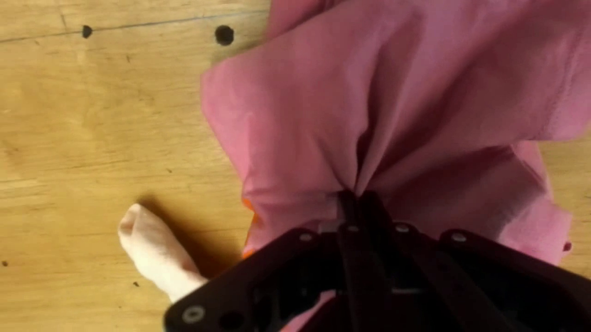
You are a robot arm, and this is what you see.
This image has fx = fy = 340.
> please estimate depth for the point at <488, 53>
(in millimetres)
156 millimetres, roughly.
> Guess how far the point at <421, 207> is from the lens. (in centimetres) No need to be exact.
16 centimetres or so.
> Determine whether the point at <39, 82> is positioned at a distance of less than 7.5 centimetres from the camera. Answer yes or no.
No
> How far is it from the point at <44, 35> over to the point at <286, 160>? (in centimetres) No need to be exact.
It comes to 14 centimetres.
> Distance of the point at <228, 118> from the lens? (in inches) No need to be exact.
About 7 inches from the camera.
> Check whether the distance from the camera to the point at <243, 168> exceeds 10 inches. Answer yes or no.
No
